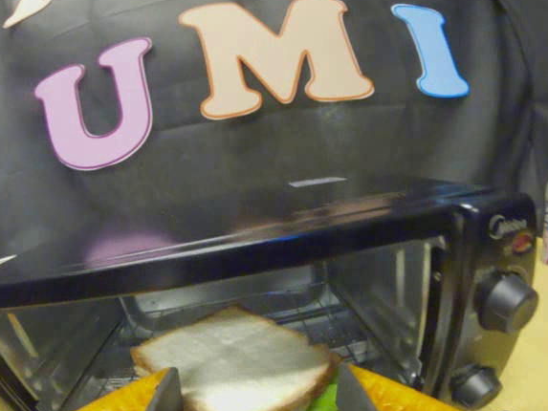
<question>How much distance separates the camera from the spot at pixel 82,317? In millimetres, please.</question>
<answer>221 millimetres</answer>
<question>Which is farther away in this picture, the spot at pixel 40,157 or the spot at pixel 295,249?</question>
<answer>the spot at pixel 40,157</answer>
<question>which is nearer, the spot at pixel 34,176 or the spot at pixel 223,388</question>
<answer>the spot at pixel 223,388</answer>
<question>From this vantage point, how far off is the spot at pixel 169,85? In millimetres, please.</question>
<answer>574 millimetres</answer>
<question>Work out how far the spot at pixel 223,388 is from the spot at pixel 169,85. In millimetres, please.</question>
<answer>618 millimetres</answer>
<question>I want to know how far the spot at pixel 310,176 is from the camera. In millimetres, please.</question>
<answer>631 millimetres</answer>
